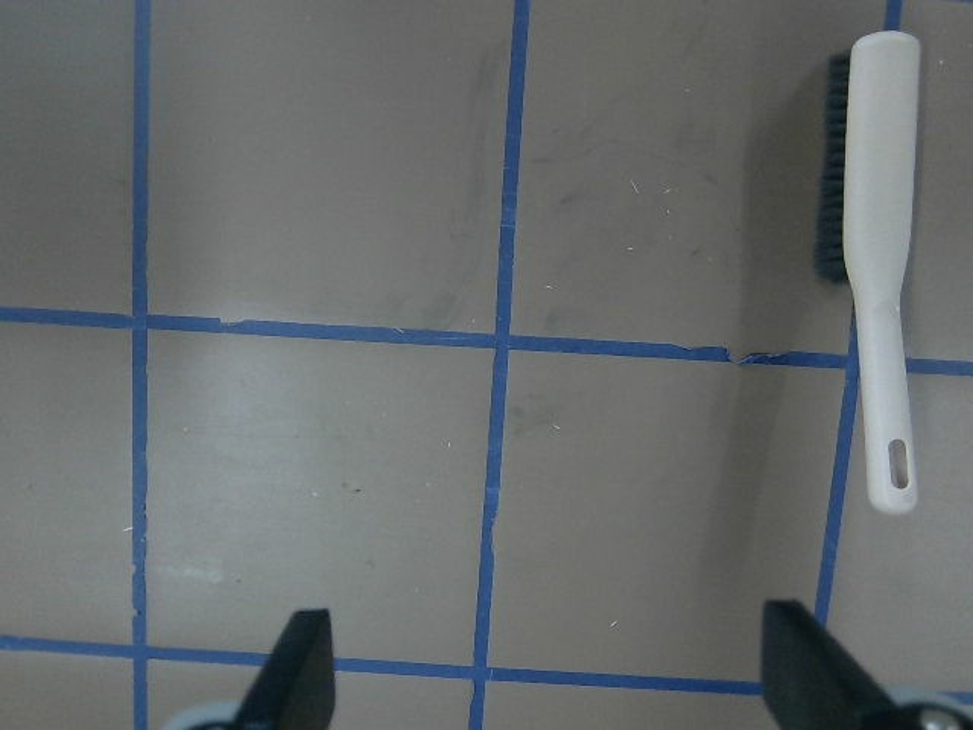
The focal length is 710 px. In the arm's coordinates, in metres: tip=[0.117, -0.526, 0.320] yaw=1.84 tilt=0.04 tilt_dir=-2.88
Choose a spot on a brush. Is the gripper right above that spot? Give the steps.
Brush: pixel (873, 82)
Where the gripper would land: (511, 423)
Gap right in the image: about 0.208 m
Gap up in the image: about 0.199 m
Image right, in the arm's axes = (cos(yaw), sin(yaw)) = (cos(1.84), sin(1.84)) = (-0.266, 0.964)
Image up, in the arm's axes = (-sin(yaw), cos(yaw)) = (-0.964, -0.266)
Move = gap right * image right + gap up * image up = 0.208 * (-0.266, 0.964) + 0.199 * (-0.964, -0.266) = (-0.247, 0.148) m
Goal = tip + move = (0.117, -0.526) + (-0.247, 0.148) = (-0.130, -0.378) m
Length of the move = sqrt((-0.247)^2 + 0.148^2) = 0.288 m
Lined up (within 0.02 m)? 0.288 >= 0.02, so no
